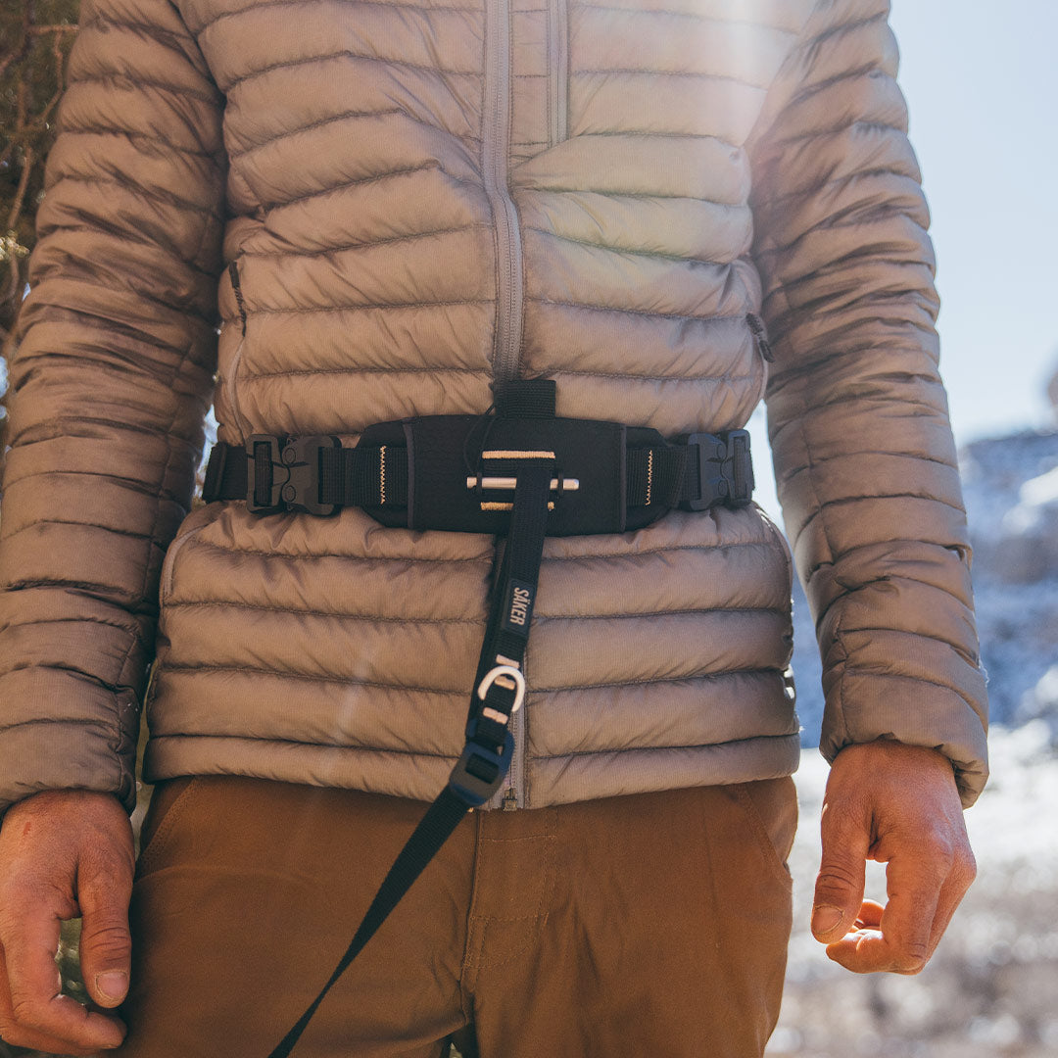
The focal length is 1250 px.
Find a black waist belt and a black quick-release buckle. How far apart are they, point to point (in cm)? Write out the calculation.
Black waist belt: at (487, 472), depth ≈ 78.6 cm
Black quick-release buckle: at (286, 474), depth ≈ 82.9 cm
Gap across the image ≈ 13.4 cm
Depth gap = 82.9 − 78.6 = 4.3 cm
Total distance = √(gap across the image² + depth gap²) = √(13.4² + 4.3²) = 14.1 cm
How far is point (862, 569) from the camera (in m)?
0.891
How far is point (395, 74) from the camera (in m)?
0.842
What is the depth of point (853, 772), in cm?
83.3
